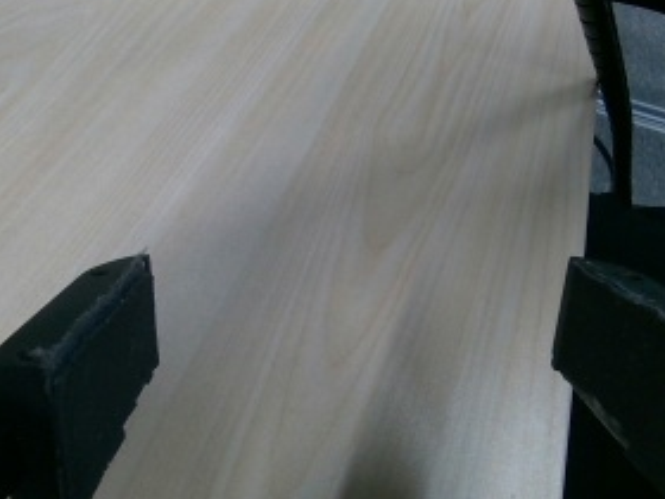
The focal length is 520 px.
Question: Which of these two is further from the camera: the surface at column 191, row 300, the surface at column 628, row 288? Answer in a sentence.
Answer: In terms of distance to the camera, between the surface at column 191, row 300 and the surface at column 628, row 288 the larger belongs to the surface at column 191, row 300.

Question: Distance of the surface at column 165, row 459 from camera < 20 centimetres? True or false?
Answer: true

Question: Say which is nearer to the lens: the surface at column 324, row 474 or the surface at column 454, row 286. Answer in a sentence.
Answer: Of the surface at column 324, row 474 and the surface at column 454, row 286, the camera is closer to the surface at column 324, row 474.

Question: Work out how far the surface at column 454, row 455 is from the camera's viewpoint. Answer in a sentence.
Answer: In this image, the depth of the surface at column 454, row 455 is roughly 14.1 centimetres.

